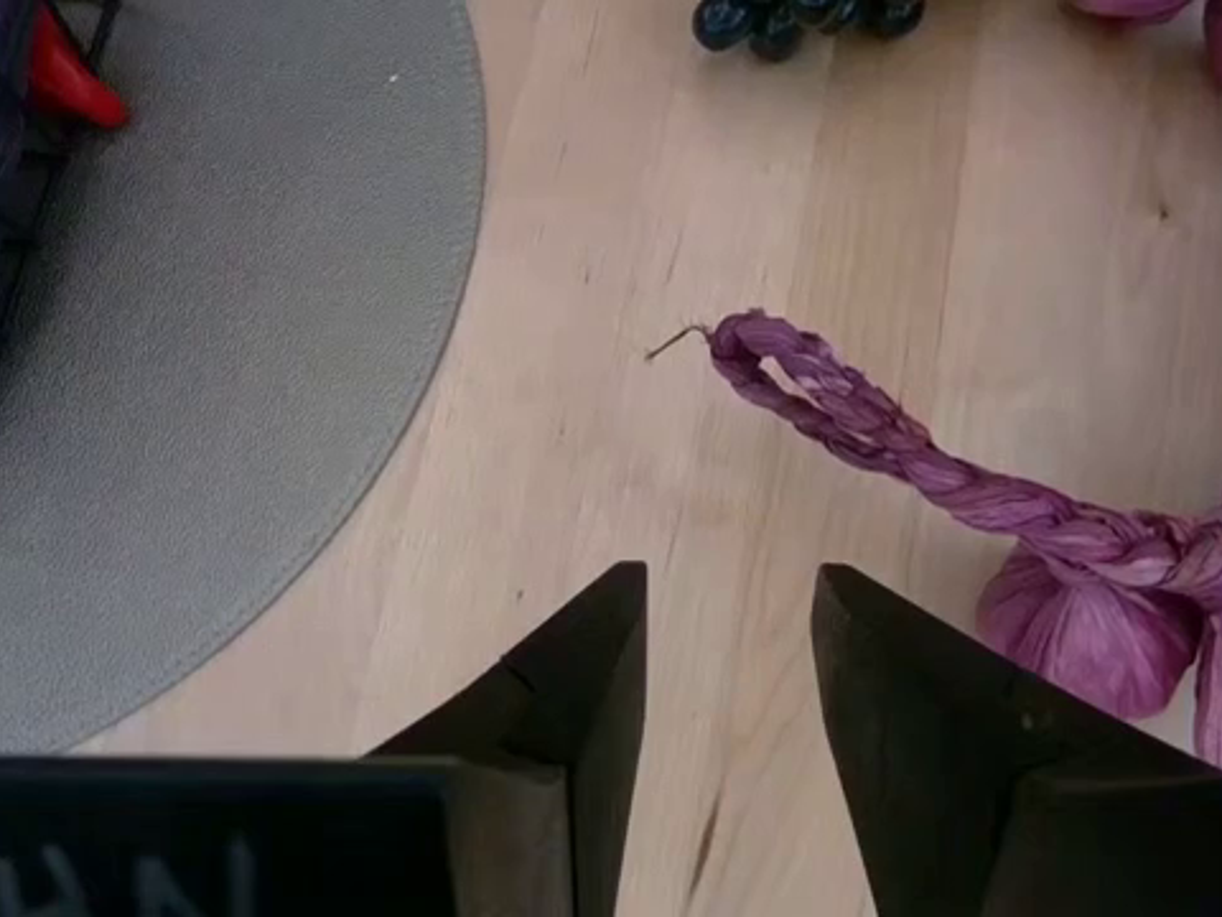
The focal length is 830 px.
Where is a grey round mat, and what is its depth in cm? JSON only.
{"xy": [268, 332], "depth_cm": 25.7}
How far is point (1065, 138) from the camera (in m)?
0.269
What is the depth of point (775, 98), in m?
0.272
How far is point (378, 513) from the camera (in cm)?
24.2
